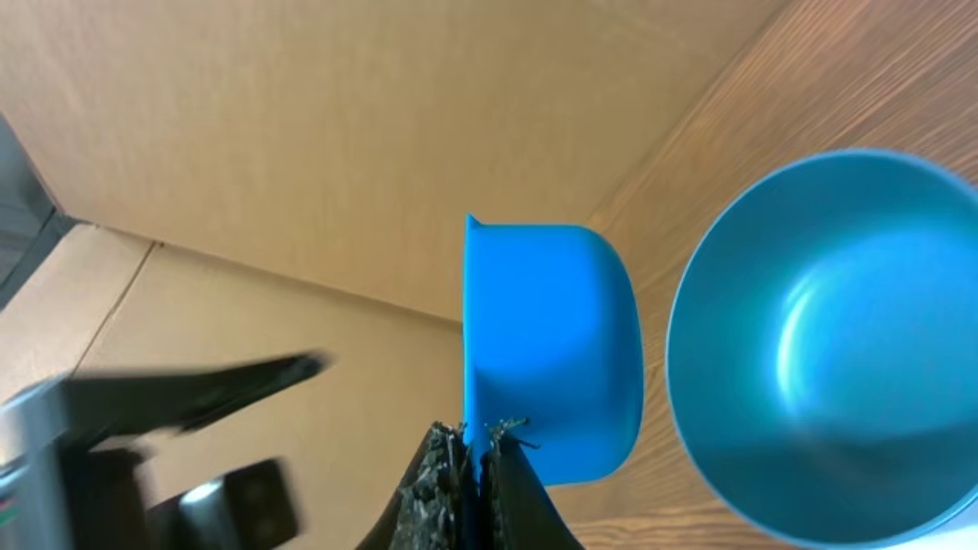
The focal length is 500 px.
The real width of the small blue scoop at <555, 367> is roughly 1.7in.
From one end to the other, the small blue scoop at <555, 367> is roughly 2.8in.
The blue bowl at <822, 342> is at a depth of 10.5in.
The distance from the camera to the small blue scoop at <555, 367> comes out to 4.7in.
